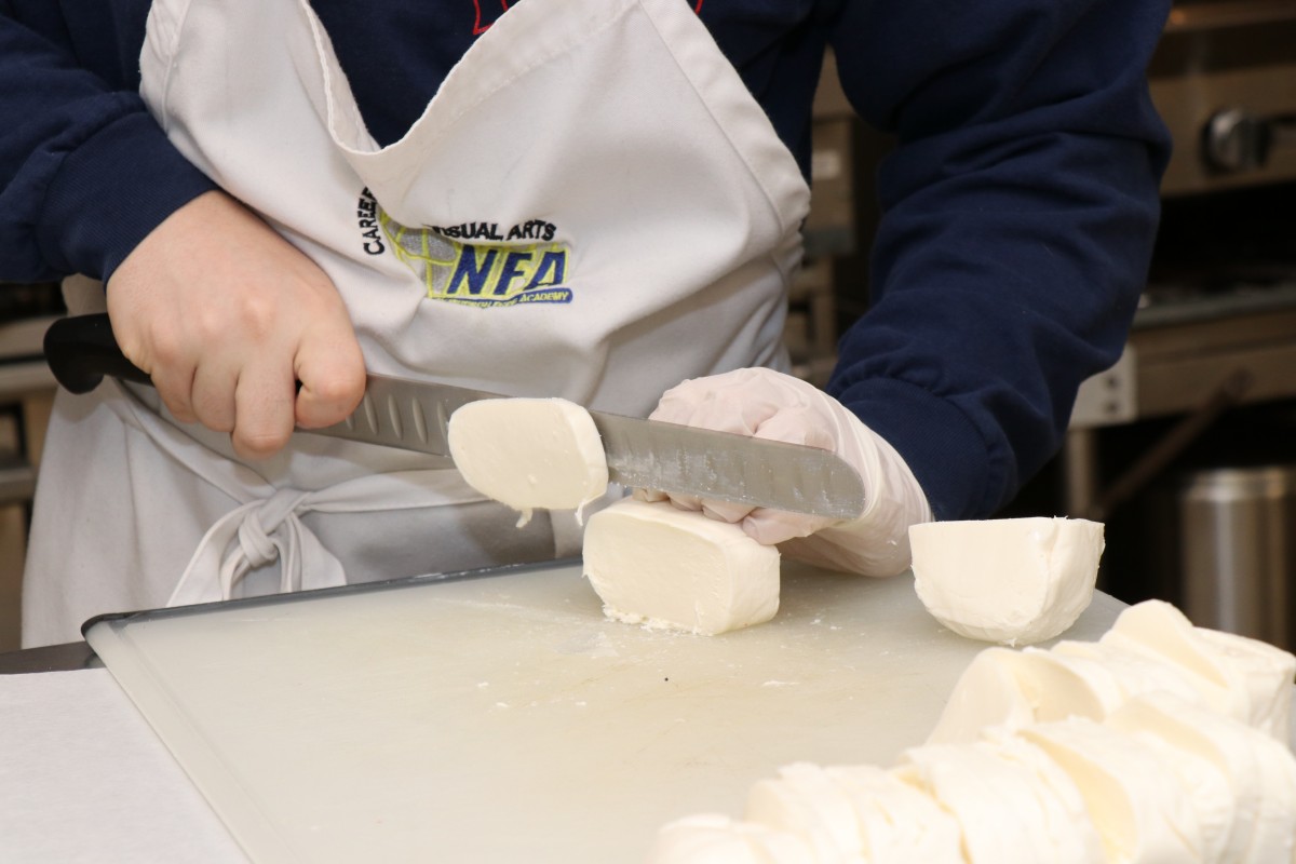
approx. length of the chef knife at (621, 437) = 14.5 inches.
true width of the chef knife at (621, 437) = 1.5 inches.
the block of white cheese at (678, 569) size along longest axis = 3.4 inches.
